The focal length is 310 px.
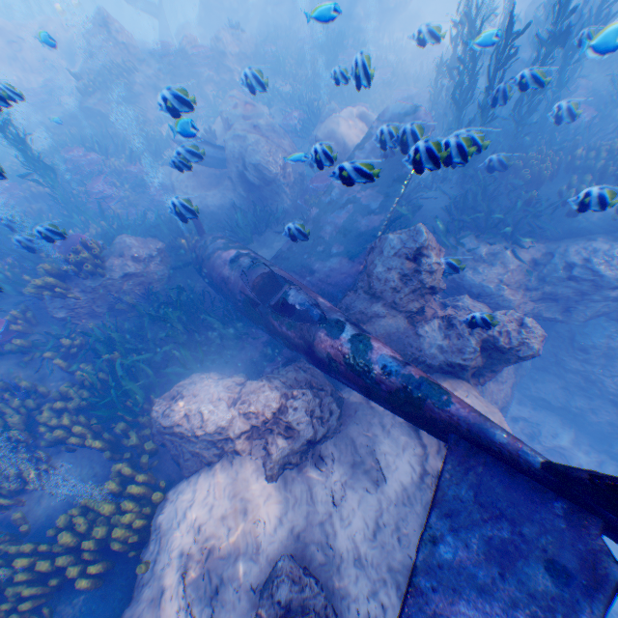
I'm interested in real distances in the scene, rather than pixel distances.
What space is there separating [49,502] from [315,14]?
10.3 meters

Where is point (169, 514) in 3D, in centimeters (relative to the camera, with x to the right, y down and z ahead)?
(-213, 313, 471)

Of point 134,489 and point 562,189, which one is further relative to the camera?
point 562,189

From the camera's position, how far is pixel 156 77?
49.5 ft

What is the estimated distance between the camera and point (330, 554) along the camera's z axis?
431 centimetres

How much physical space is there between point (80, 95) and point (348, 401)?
18.8 metres

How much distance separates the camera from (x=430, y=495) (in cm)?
438

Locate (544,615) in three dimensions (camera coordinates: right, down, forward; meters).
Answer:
(2.00, 2.60, 2.62)

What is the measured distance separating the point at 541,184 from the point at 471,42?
15.1 ft

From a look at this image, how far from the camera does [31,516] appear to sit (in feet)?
18.0

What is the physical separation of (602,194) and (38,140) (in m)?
22.8

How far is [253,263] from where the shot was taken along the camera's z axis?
6.57m

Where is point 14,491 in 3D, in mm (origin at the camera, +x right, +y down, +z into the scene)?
(-5442, 3387, 5719)

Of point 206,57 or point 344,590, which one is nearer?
point 344,590

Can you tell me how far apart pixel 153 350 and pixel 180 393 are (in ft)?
8.22

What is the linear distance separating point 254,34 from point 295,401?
88.2 ft

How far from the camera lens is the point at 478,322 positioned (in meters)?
5.05

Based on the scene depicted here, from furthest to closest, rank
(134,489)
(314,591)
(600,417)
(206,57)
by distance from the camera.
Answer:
(206,57), (600,417), (134,489), (314,591)

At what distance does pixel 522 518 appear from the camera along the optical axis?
3.08 metres

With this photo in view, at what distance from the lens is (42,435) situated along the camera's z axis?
6441 mm

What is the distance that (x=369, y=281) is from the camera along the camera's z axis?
6027 mm

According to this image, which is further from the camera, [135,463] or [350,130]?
[350,130]

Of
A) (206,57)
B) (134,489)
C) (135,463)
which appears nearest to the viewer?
(134,489)
